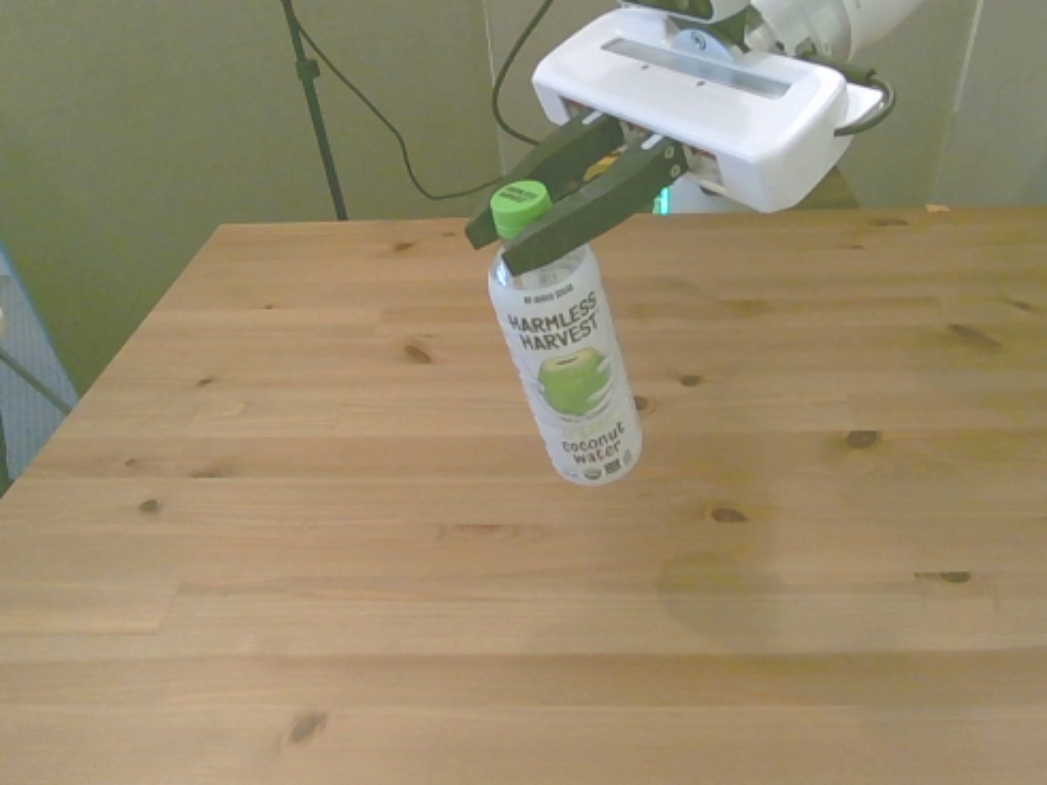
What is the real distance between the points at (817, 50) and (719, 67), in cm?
5.3
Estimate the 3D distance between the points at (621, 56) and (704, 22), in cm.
5.5
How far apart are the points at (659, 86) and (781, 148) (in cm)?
9.7
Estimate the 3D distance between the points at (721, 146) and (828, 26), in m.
0.111
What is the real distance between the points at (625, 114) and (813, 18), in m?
0.110
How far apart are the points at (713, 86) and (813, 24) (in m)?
0.065
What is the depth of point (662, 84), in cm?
44.4
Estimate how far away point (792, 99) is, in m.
0.393
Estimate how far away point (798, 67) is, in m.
0.410
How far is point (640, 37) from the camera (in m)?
0.488
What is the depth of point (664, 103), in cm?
42.9
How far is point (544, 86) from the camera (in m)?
0.495
